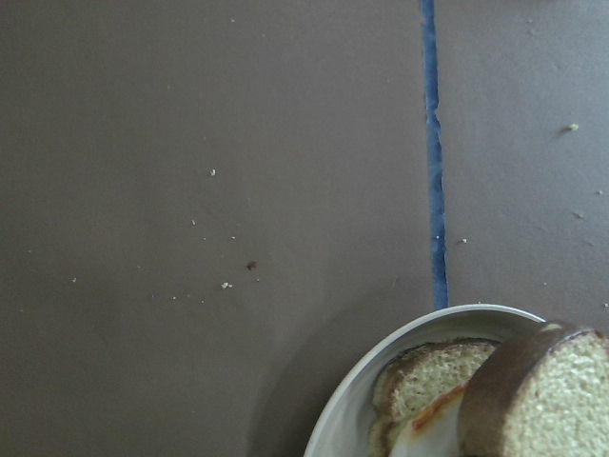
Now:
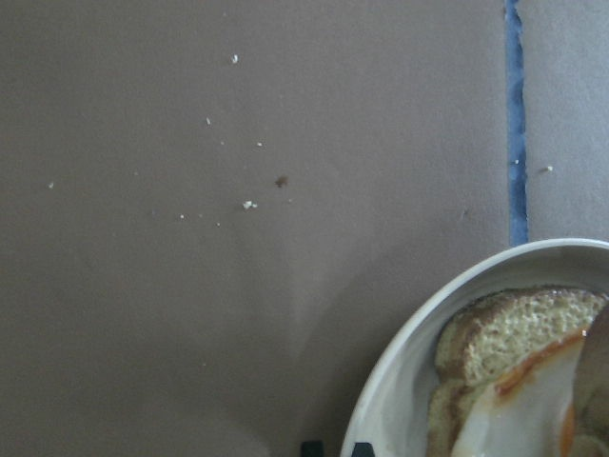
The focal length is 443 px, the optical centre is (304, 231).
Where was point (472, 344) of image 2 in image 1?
[397, 389]
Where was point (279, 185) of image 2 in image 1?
[249, 268]
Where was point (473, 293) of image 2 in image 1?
[399, 347]
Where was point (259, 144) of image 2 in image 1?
[233, 237]
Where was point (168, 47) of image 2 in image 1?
[161, 167]
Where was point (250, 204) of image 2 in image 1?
[227, 284]
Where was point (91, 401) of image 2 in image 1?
[108, 444]
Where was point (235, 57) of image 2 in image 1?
[213, 171]
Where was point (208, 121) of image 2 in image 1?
[193, 222]
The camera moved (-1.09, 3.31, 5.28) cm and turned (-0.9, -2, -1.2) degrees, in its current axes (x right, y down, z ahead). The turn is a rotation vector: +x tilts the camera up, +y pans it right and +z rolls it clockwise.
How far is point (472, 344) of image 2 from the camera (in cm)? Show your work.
Match in image 1: (397, 389)
Lens distortion: small
Without the rotation = (397, 389) rotated by (0.9, 2, 1.2) degrees = (409, 384)
Disparity in x = 409 − 472 = -63 px
Pixels from centre = 409 − 304 = 105 px
Depth = (focal length × move right − pixels from centre × move ahead) ÷ disparity = (443 × (-1.09) − 105 × 5.28) ÷ (-63) = (-482.87 − 554.4) ÷ (-63) = -1037.27 ÷ (-63) = 16.5 cm
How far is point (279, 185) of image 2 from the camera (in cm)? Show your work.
Match in image 1: (249, 268)
Lens distortion: small
Without the rotation = (249, 268) rotated by (0.9, 2, 1.2) degrees = (264, 260)
Disparity in y = 260 − 185 = 75 px
Pixels from centre = 260 − 231 = 29 px
Depth = (focal length × move down − pixels from centre × move ahead) ÷ disparity = (443 × 3.31 − 29 × 5.28) ÷ 75 = (1466.33 − 153.12) ÷ 75 = 1313.21 ÷ 75 = 17.5 cm
